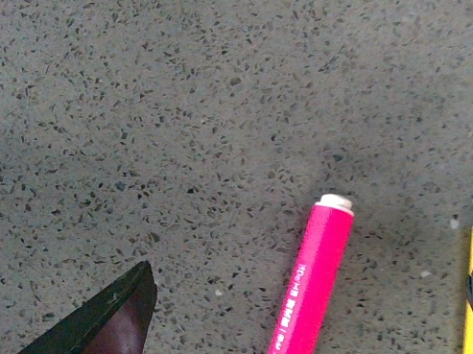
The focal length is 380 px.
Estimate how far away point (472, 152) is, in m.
0.154
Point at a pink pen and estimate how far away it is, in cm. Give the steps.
Pixel: (328, 227)
Endpoints: (284, 301), (324, 314)
Apparent size = sqrt((324 - 284)^2 + (314 - 301)^2) = 42 px
Physical size: about 1.5 cm
Distance from the camera = focal length * physical size / apparent size = 380 * 1.5 / 42 = 13.6 cm
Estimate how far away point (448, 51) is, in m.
0.162
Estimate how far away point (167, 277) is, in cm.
14.3
